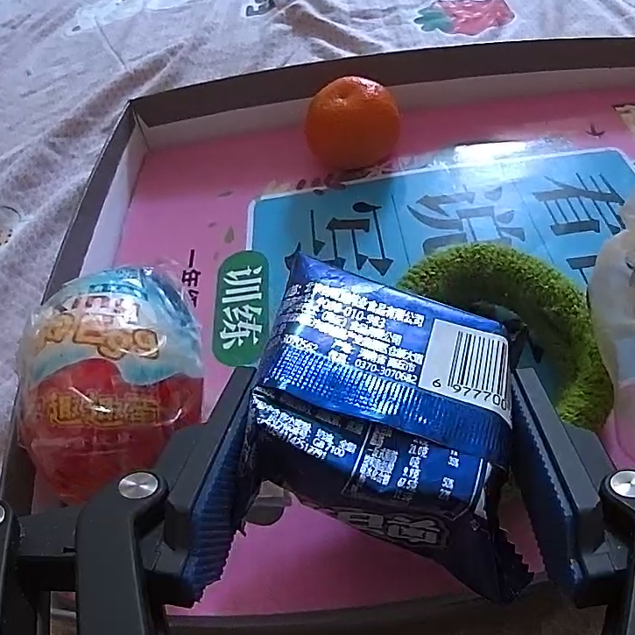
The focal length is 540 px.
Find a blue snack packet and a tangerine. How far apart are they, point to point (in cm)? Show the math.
Blue snack packet: at (390, 366), depth ≈ 10.5 cm
Tangerine: at (354, 122), depth ≈ 21.6 cm
Offset in the image plane ≈ 7.4 cm
Depth offset = 21.6 − 10.5 = 11.1 cm
Straight-line distance = √(offset in the image plane² + depth offset²) = √(7.4² + 11.1²) = 13.3 cm
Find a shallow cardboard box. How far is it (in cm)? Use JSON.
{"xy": [398, 57], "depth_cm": 25.1}
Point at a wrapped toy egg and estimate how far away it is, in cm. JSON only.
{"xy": [109, 377], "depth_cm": 11.1}
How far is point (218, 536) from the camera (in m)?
0.078
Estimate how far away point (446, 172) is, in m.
0.226
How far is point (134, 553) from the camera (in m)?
0.060
